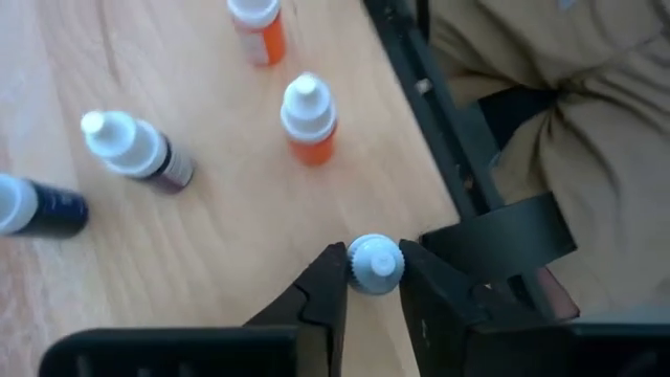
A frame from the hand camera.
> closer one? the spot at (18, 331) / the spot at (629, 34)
The spot at (18, 331) is nearer.
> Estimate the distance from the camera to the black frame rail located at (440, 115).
Maybe 14.8 cm.
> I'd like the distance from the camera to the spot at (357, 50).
Its depth is about 15.0 cm.
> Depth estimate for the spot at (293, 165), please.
Estimated at 13.8 cm.
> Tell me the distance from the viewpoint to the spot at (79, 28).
Around 14.5 cm.
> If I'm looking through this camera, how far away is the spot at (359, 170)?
13.9 cm from the camera.
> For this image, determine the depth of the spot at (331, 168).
Roughly 13.9 cm.
